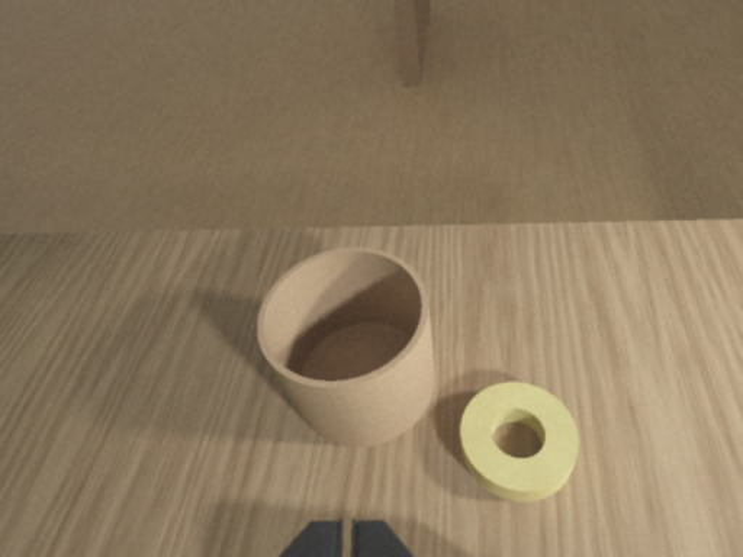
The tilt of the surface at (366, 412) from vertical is 1 degree.
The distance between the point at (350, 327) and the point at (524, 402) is 0.144 m.
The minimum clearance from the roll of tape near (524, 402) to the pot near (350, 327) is 0.028 m.
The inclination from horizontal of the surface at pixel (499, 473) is 1 degree.
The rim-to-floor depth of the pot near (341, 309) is 0.080 m.
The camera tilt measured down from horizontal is 48 degrees.
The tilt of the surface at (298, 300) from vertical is 1 degree.
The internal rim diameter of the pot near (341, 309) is 0.098 m.
